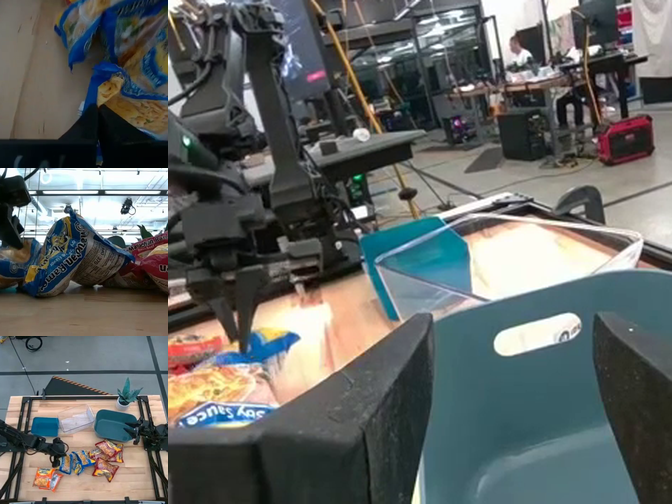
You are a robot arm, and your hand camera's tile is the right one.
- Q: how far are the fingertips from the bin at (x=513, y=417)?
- Close to 23.7 centimeters.
